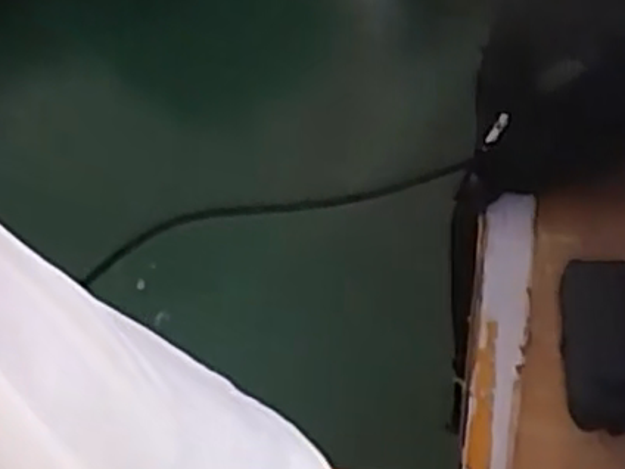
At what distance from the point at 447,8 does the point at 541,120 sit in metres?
1.213

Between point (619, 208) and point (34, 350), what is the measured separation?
1.326 feet

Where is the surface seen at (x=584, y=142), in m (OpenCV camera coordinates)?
(0.181, -0.062, 0.611)

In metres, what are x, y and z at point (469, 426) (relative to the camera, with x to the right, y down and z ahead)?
(0.092, 0.114, 0.543)

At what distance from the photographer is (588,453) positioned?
20.06 inches

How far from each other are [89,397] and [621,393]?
0.311 m

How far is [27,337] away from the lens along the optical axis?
1.028 feet

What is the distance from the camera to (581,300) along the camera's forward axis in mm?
555

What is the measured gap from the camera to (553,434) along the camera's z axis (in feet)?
1.707

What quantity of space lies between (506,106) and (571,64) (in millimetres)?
51

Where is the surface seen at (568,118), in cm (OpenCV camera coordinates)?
(17.1, -7.8, 61.4)

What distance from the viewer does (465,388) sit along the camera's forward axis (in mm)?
554

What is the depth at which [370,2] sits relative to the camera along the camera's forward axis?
191.5 cm

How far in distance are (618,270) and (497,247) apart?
0.317 ft

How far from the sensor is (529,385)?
53.8 cm

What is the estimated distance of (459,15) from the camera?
1744 mm

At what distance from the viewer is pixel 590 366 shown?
52.9cm
